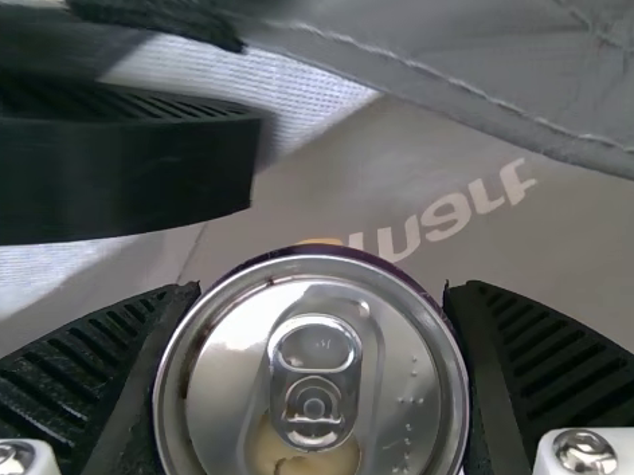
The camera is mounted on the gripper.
Q1. From where the camera stands, is pixel [623, 443] or the can near [316, 399] closer?
A1. Of pixel [623, 443] and the can near [316, 399], nearest the camera position is pixel [623, 443].

Q2. Can you tell how far pixel [340, 413] is from the camera?
A2. Relative to the camera, pixel [340, 413] sits at a depth of 8.8 cm.

Q3. how far away is pixel [31, 134] from the camera in this shot
A3. In this image, the depth of pixel [31, 134] is roughly 9.0 cm.

Q4. Is it pixel [441, 337] or pixel [63, 269] that's farther from the camera?
A4. In terms of distance to the camera, between pixel [441, 337] and pixel [63, 269] the larger belongs to pixel [63, 269].

Q5. dist the can near [316, 399] to pixel [413, 407]?
A5. The distance from the can near [316, 399] to pixel [413, 407] is 1.7 cm.

Q6. In this picture, how far from the camera is pixel [47, 428]?
A6. The photo places pixel [47, 428] at a depth of 7.6 cm.

